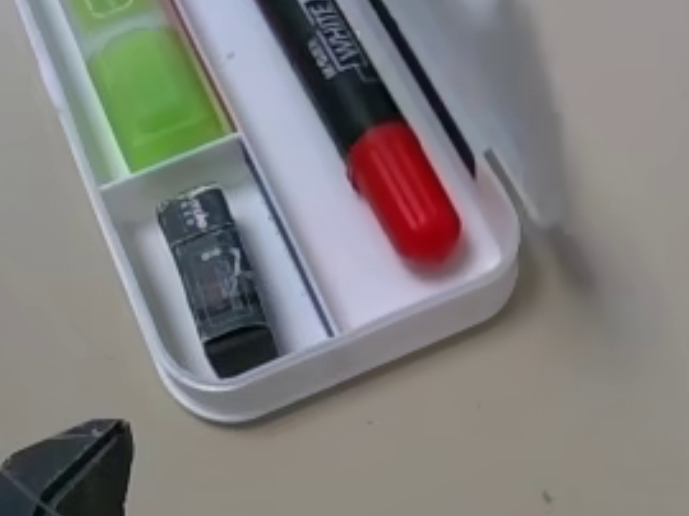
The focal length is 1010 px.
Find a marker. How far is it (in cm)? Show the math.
Pixel: (391, 169)
Endpoints: (307, 89), (367, 56)
Apparent size = sqrt((367 - 307)^2 + (89 - 56)^2) = 68 px
True size ≈ 1.7 cm
Depth = focal length * true size / apparent size = 1010 * 1.7 / 68 = 25.2 cm
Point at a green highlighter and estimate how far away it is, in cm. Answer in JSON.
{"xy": [151, 90], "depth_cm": 25.1}
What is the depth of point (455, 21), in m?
0.24
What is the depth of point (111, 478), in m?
0.11
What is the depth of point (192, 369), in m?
0.22
